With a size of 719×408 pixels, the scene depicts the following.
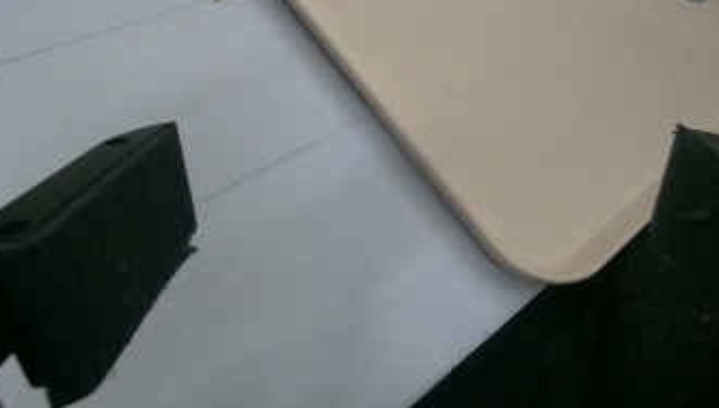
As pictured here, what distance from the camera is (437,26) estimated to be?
0.795 feet

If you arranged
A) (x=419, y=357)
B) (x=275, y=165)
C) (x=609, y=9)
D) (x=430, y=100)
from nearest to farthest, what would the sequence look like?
(x=419, y=357)
(x=275, y=165)
(x=430, y=100)
(x=609, y=9)

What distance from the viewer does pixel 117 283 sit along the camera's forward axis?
0.237 ft

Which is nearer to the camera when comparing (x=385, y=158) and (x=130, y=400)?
(x=130, y=400)

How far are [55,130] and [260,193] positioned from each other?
0.080 meters

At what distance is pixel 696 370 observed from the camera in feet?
0.662

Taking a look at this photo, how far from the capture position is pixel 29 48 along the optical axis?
0.197 metres

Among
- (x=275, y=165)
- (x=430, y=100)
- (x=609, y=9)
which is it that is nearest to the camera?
(x=275, y=165)

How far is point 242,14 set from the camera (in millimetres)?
226

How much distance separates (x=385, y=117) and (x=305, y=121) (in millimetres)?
36

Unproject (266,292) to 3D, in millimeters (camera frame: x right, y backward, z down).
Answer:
(-33, -174, 32)

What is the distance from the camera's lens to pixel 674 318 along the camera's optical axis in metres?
0.217

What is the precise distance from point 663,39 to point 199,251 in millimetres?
290

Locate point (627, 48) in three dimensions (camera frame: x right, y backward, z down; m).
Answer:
(0.159, -0.263, -0.092)

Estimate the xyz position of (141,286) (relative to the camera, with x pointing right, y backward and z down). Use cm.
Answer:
(-3.4, -7.7, 1.3)

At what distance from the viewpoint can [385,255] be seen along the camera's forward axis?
0.189 m

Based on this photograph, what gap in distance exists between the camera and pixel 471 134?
21.8cm

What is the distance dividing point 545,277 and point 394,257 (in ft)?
0.203

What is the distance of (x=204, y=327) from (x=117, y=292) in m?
0.099

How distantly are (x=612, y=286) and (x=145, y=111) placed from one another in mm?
235

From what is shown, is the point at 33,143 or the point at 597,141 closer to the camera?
the point at 33,143

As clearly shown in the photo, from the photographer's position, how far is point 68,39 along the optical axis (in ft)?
0.661

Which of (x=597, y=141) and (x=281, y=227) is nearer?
(x=281, y=227)
